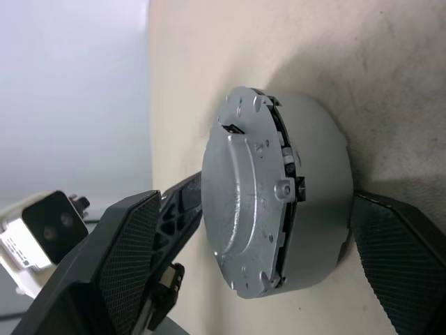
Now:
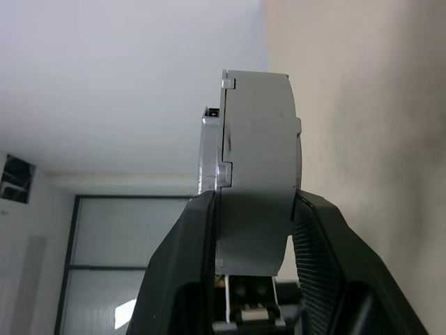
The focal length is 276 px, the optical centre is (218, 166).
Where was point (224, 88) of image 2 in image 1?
moved
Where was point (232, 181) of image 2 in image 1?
moved
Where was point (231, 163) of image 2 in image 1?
moved
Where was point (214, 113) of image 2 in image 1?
on the gripper
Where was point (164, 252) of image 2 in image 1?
on the gripper
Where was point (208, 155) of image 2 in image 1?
moved
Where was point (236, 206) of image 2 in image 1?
moved
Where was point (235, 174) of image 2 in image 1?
moved
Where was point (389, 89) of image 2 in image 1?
hidden
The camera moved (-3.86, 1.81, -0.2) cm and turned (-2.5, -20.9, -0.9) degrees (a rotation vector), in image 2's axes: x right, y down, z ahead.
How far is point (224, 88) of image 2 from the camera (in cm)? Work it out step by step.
In image 1: it moved, so can't triangulate
Depth by eye ≈ 10.3 cm
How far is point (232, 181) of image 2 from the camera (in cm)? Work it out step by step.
In image 1: it moved, so can't triangulate
Depth by eye ≈ 9.0 cm
